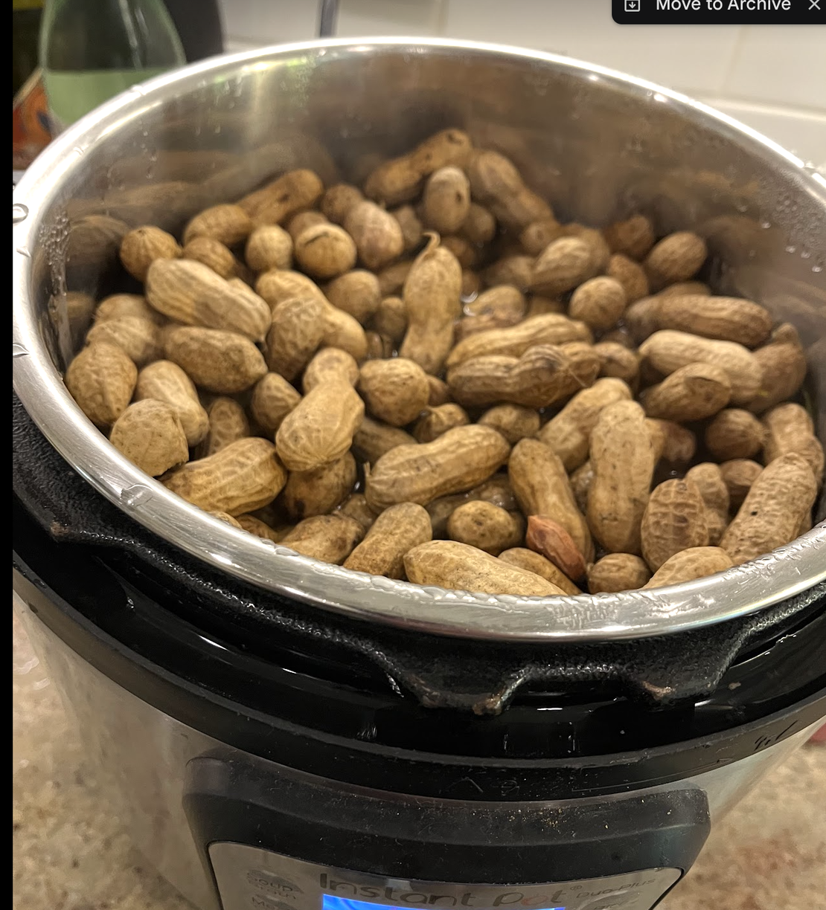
1. Tell me how long the boiled peanut at (472, 572) is, end to end. Reply in plain English.
I'd put the boiled peanut at (472, 572) at 0.042 m.
